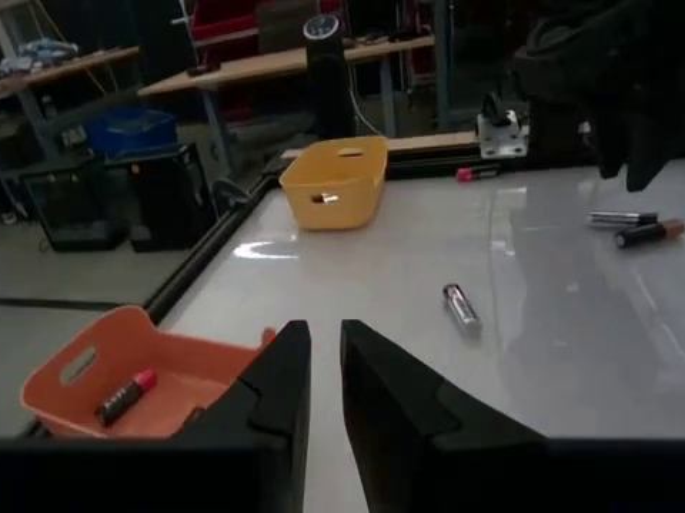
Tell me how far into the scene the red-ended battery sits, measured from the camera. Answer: around 32.5 cm
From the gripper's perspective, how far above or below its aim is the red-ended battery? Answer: down by 14.6 cm
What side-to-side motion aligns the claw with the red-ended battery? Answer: left by 11.8 cm
